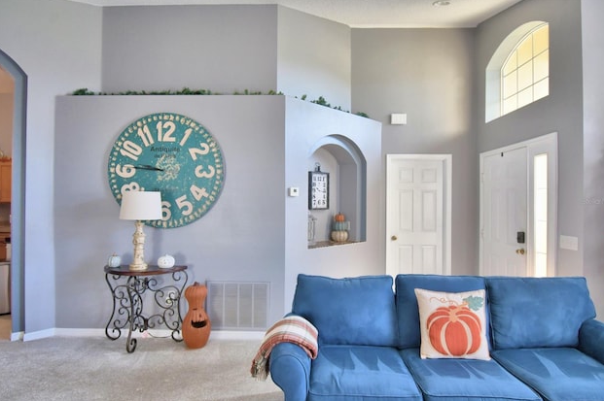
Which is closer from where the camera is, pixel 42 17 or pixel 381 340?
pixel 381 340

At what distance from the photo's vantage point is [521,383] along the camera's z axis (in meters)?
1.75

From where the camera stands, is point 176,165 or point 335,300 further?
point 176,165

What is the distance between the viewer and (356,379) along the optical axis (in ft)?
5.81

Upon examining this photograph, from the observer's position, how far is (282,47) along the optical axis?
3.86 m

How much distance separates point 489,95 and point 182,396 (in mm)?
4533

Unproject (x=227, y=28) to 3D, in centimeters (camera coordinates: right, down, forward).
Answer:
(-82, -189, 382)

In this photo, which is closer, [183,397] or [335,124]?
[183,397]

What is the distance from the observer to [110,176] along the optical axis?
349 centimetres

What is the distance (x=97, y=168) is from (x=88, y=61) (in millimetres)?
1190

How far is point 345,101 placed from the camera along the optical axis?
446 cm

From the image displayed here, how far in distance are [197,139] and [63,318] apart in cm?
227

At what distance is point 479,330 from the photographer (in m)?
2.03

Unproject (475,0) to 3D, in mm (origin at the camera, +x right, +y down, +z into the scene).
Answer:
(1911, -2210, 3802)

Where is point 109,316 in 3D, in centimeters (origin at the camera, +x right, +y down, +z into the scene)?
(-194, 116, 350)

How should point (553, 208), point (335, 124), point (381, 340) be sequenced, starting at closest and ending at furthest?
point (381, 340) → point (553, 208) → point (335, 124)

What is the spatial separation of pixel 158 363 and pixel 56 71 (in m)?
3.05

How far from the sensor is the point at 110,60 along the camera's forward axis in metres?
3.78

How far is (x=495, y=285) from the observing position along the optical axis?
226 centimetres

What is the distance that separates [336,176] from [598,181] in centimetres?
265

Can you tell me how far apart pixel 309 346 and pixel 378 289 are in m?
0.63

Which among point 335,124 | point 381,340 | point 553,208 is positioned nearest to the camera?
point 381,340

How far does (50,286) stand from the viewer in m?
3.50
